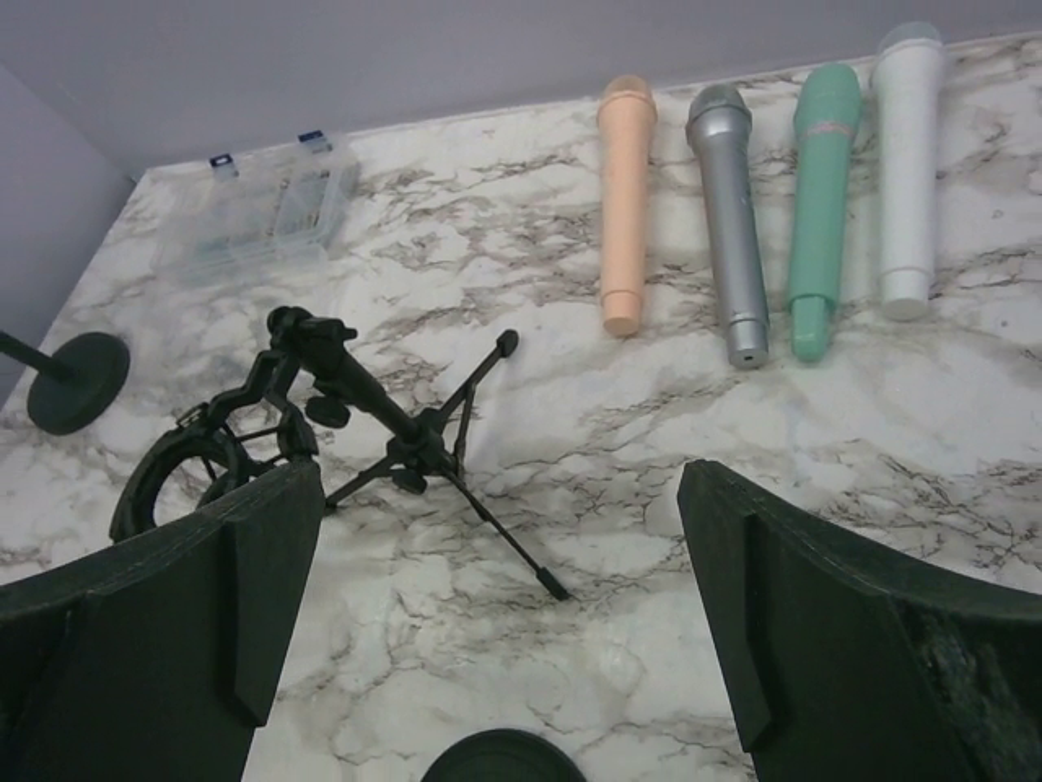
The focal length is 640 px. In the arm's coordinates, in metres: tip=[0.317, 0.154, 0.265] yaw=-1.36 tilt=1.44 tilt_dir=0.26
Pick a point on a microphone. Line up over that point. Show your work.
Microphone: pixel (718, 118)
Where the gripper would land: (659, 659)
Gap right in the image ~ 0.095 m
Gap up in the image ~ 0.361 m
Image right, in the arm's axes = (cos(yaw), sin(yaw)) = (cos(-1.36), sin(-1.36)) = (0.209, -0.978)
Image up, in the arm's axes = (-sin(yaw), cos(yaw)) = (0.978, 0.209)
Move = gap right * image right + gap up * image up = 0.095 * (0.209, -0.978) + 0.361 * (0.978, 0.209) = (0.373, -0.017) m
Goal = tip + move = (0.317, 0.154) + (0.373, -0.017) = (0.690, 0.137) m
Length of the move = sqrt(0.373**2 + (-0.017)**2) = 0.373 m
Lined up already (within 0.02 m)? 0.373 >= 0.02, so no
